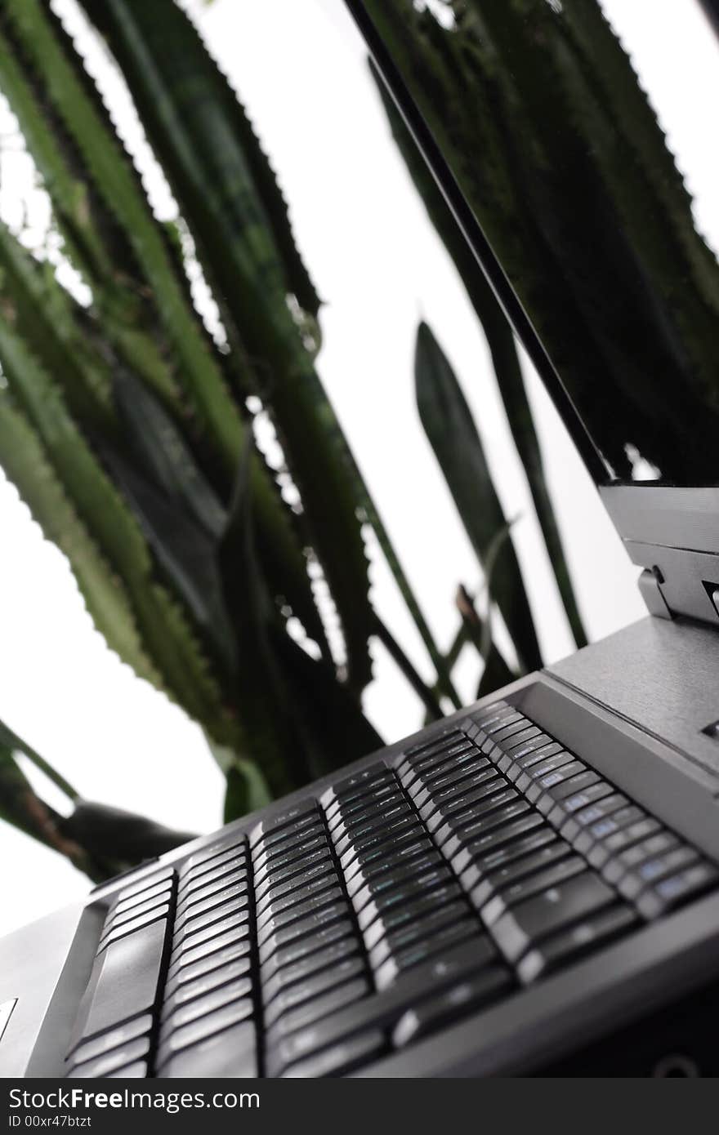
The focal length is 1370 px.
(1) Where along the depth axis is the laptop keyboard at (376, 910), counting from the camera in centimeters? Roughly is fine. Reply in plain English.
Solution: Looks like 26 cm.
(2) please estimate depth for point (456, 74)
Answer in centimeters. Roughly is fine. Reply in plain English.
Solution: Depth: 33 cm.
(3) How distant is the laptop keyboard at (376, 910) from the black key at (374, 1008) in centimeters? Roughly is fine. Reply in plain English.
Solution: approx 3 cm
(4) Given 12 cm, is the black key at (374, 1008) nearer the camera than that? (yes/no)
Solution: no
